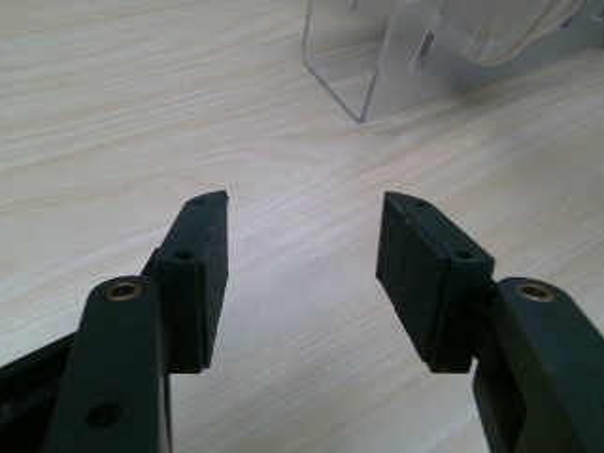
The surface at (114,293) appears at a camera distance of 7.2 centimeters.
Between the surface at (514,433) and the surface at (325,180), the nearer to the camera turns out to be the surface at (514,433).
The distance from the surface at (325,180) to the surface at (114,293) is 14.4 centimeters.
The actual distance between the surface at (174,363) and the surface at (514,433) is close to 6.2 centimeters.
